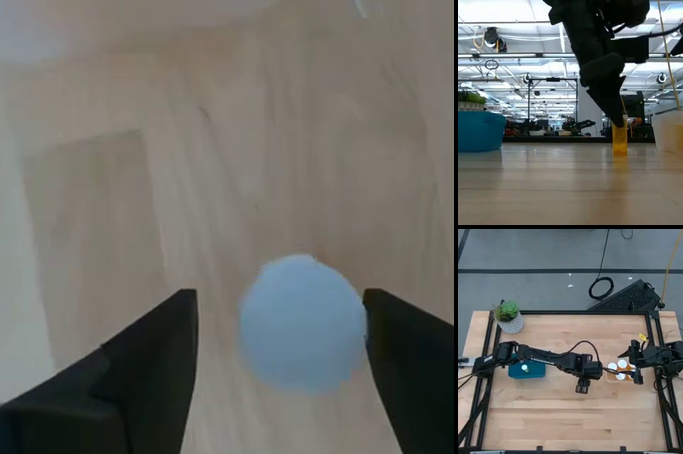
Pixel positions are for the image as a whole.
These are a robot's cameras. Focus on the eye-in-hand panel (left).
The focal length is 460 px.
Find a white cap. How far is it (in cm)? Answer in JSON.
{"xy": [303, 323], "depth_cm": 9.4}
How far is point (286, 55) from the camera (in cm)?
14.5
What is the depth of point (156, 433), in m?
0.07
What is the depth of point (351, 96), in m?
0.14
